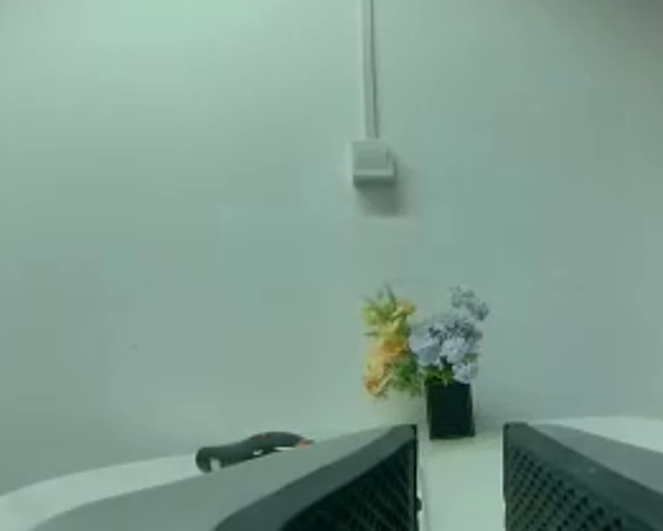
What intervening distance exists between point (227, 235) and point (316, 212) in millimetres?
205

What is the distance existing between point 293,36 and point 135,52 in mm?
419

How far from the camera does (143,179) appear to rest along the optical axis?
0.916 meters

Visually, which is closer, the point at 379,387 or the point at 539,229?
the point at 379,387

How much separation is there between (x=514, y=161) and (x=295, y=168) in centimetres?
54.9

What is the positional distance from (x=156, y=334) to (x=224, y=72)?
0.632 m

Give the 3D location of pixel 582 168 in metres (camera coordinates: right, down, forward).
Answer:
(0.679, -0.272, 0.878)

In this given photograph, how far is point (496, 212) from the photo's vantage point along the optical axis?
2.875ft

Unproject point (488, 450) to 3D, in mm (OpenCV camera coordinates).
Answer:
(270, 352, 631)

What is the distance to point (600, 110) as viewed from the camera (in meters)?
0.892

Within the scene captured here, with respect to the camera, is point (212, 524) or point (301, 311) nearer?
point (212, 524)

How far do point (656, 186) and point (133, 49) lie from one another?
1.558 metres

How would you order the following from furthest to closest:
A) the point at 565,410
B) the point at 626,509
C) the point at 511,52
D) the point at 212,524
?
the point at 511,52, the point at 565,410, the point at 212,524, the point at 626,509

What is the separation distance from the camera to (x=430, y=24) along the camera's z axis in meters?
0.922

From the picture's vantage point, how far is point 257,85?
0.921 m

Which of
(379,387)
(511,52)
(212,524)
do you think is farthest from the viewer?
(511,52)

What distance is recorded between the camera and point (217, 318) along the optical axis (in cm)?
88.5

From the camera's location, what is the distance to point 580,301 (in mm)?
851

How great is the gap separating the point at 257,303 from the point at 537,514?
82.8 centimetres

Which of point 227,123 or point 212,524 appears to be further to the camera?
point 227,123

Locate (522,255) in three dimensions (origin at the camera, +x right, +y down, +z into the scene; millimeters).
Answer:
(465, -22, 865)

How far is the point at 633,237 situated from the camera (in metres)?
0.861

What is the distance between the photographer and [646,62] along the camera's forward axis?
2.986 ft
